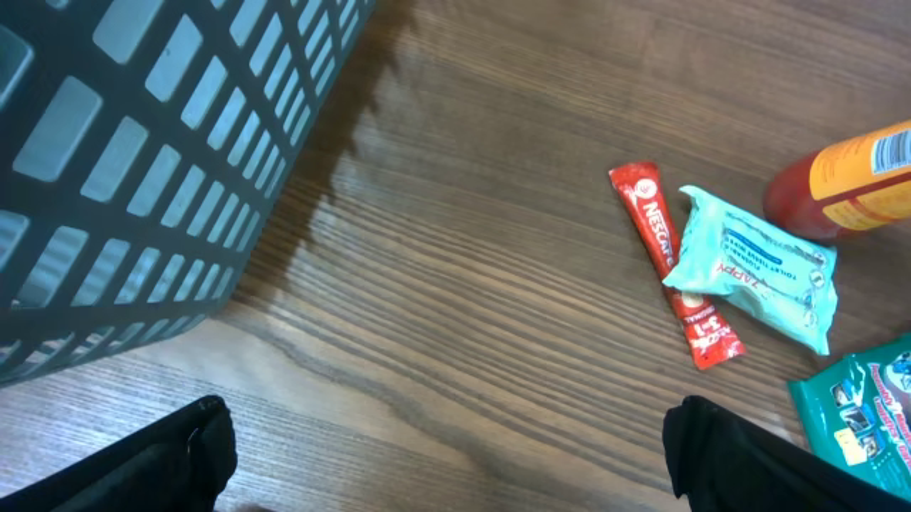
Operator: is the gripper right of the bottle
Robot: no
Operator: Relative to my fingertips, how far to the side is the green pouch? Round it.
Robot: 27 cm to the right
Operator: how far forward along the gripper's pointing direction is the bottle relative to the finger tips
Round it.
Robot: approx. 20 cm
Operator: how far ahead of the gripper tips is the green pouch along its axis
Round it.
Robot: approx. 17 cm
